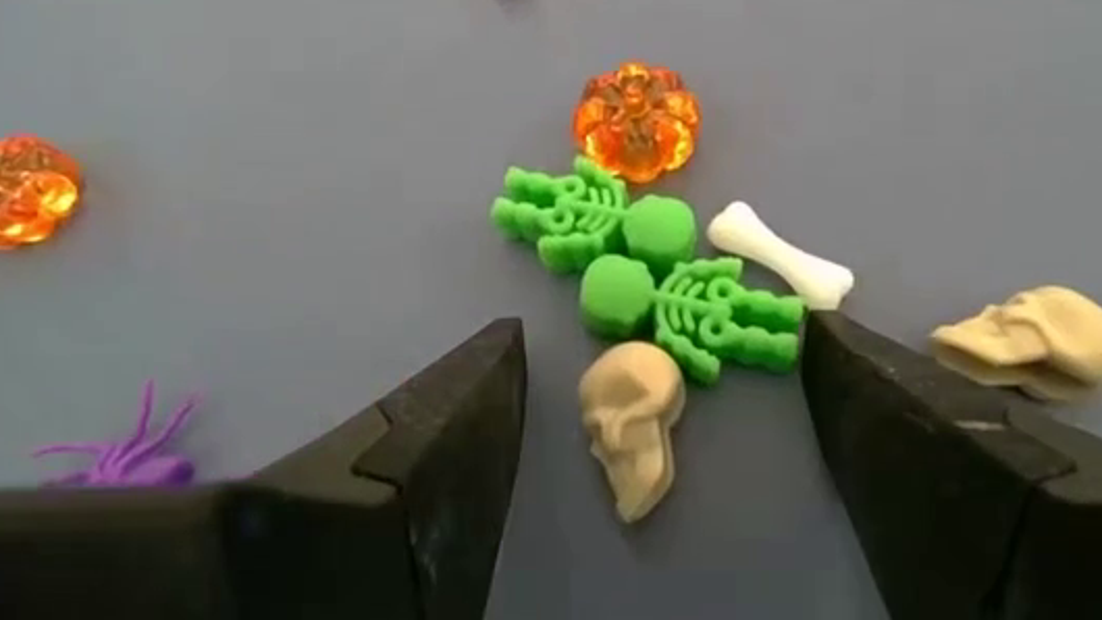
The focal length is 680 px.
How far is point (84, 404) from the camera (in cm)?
11.9
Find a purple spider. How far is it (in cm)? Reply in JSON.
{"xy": [129, 465], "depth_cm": 11.0}
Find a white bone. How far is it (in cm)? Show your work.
Location: (743, 236)
Edges: (717, 215), (843, 297)
Apparent size = sqrt((843 - 717)**2 + (297 - 215)**2) = 150 px
Physical size ~ 2.4 cm
Distance = focal length * physical size / apparent size = 680 * 2.4 / 150 = 10.9 cm
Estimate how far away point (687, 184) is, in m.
0.125
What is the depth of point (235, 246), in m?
0.131
